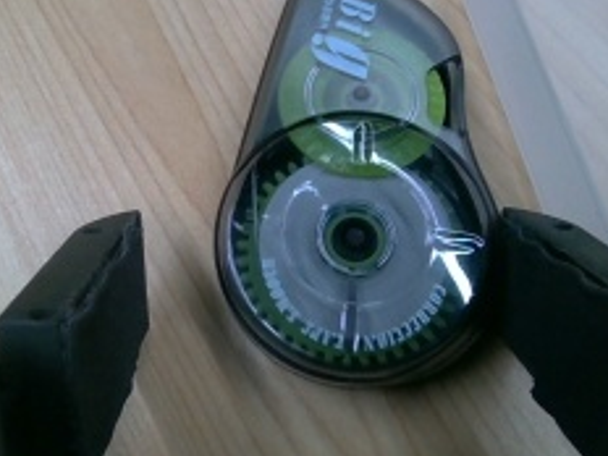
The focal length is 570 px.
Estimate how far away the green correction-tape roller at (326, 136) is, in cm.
10.2
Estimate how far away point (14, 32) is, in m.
0.128
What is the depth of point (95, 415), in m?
0.068
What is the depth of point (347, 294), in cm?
9.7
